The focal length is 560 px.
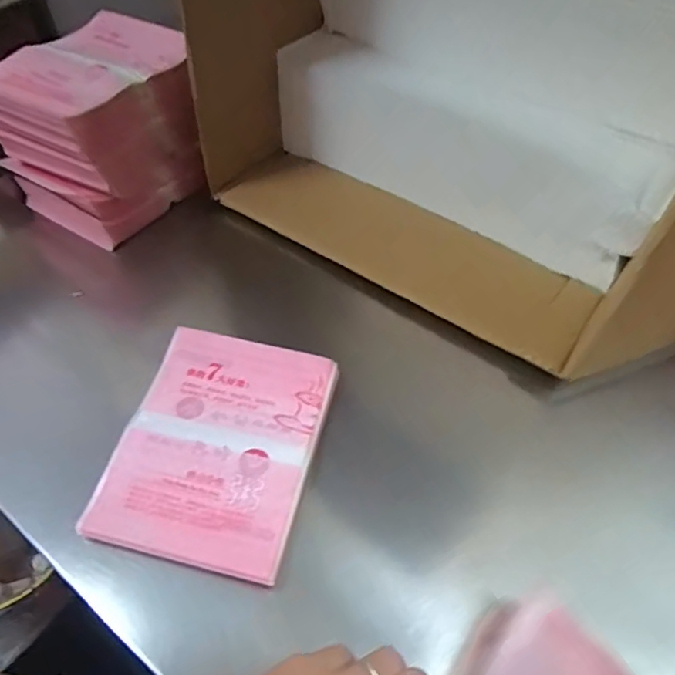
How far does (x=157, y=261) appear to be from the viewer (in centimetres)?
53.9

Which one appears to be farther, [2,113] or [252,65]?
[252,65]

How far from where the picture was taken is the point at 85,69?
0.459 metres

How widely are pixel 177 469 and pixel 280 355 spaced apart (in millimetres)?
111

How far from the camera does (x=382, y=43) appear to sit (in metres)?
0.553

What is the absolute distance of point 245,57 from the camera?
506 millimetres

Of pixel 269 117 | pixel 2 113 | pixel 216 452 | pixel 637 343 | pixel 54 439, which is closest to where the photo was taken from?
pixel 216 452

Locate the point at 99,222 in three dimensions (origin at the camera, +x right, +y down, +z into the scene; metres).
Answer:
(-0.210, -0.101, 0.487)

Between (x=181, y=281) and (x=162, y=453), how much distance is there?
0.252m

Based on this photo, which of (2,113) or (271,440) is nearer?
(271,440)

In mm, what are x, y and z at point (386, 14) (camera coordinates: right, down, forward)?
(46, -306, 540)

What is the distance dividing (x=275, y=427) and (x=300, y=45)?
37.9cm

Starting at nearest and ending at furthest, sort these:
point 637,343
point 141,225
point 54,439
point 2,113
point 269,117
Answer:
1. point 637,343
2. point 2,113
3. point 141,225
4. point 269,117
5. point 54,439

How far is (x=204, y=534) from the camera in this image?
0.332m

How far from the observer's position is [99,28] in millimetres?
506

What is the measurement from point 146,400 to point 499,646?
0.872 ft

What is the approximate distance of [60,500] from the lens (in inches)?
36.78

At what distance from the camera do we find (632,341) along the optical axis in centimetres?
39.2

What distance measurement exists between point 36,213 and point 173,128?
162 mm

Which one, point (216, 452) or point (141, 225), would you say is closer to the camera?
point (216, 452)

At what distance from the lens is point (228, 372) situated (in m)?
0.407

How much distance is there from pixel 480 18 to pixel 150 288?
42.1cm

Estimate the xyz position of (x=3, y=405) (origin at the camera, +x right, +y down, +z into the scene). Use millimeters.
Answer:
(-540, 110, 876)
